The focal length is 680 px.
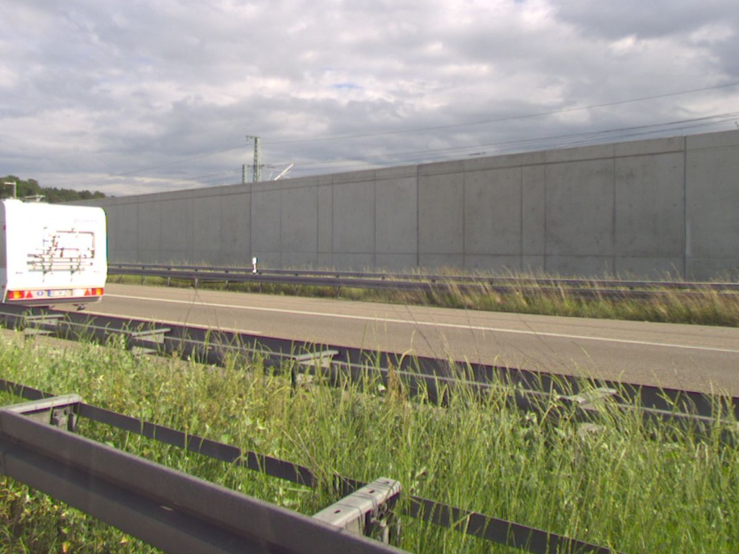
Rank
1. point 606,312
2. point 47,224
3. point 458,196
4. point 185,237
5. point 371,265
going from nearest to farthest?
point 47,224 → point 185,237 → point 606,312 → point 458,196 → point 371,265

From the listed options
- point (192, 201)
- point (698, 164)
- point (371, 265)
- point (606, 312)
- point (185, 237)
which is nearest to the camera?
point (185, 237)

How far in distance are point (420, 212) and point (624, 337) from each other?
16.0m

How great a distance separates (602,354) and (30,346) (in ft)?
28.3

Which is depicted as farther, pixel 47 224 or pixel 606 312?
pixel 606 312

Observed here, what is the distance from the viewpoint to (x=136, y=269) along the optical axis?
11.1m

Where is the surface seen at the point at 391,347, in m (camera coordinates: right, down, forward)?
(0.32, 1.07, 10.86)

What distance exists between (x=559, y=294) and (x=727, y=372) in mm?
9814

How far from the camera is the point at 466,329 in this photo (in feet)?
45.5

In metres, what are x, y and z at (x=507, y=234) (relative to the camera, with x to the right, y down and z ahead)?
(5.14, -1.58, 26.20)

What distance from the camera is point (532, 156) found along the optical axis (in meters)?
25.5

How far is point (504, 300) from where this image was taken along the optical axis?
19833mm

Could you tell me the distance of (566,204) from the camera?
24853 millimetres

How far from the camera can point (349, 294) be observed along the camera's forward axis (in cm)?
2357

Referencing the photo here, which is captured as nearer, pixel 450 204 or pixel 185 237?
pixel 185 237

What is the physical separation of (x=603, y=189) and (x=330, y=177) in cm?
1219

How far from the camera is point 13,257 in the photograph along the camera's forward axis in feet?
39.3

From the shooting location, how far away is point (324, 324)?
47.1 ft

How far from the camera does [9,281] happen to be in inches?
471

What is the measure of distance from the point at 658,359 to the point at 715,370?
103cm

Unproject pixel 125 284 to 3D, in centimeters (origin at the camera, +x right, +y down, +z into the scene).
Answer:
(-414, 14, 1114)

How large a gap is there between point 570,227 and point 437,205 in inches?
216

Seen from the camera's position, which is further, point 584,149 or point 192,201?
point 192,201
